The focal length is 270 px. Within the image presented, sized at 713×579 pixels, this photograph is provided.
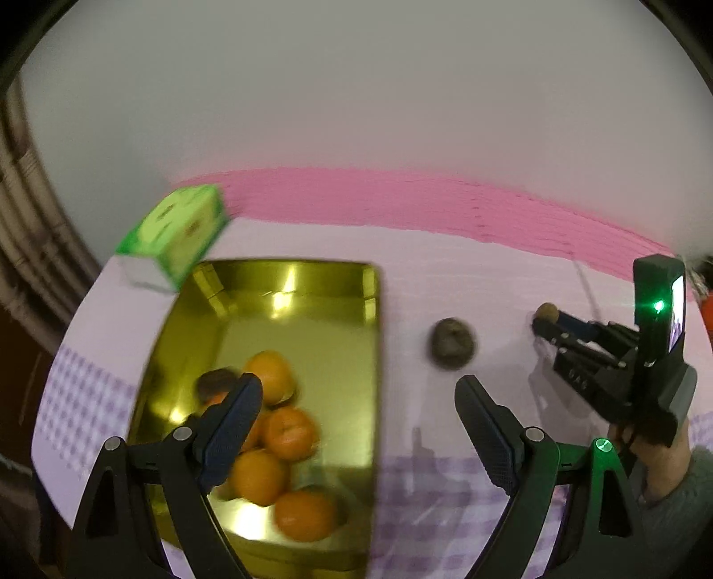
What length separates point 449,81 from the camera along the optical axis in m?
0.273

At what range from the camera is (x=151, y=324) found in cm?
23.8

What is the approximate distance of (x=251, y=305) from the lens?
25.3 cm

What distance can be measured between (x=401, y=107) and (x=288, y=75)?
0.175 meters

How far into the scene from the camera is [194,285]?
8.85 inches

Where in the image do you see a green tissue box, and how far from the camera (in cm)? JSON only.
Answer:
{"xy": [176, 232], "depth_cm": 24.6}

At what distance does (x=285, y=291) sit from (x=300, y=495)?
7.16 inches

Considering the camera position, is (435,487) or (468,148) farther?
(468,148)

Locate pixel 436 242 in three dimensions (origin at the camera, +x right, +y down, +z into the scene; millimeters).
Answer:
(93, -69, 309)

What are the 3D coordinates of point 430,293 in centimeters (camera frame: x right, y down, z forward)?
(7.2, -0.8, 26.5)

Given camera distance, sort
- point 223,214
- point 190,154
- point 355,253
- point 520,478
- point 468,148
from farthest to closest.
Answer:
1. point 190,154
2. point 468,148
3. point 223,214
4. point 355,253
5. point 520,478

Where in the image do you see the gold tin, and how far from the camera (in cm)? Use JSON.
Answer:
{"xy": [307, 271], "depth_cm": 23.6}

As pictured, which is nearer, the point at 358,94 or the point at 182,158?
the point at 358,94

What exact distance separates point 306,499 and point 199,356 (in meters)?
0.158

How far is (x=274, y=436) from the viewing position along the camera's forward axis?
157mm

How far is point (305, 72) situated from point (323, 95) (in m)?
0.048

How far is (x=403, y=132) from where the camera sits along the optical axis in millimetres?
352

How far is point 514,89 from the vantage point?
255 mm

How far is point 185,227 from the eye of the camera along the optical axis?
0.258 m
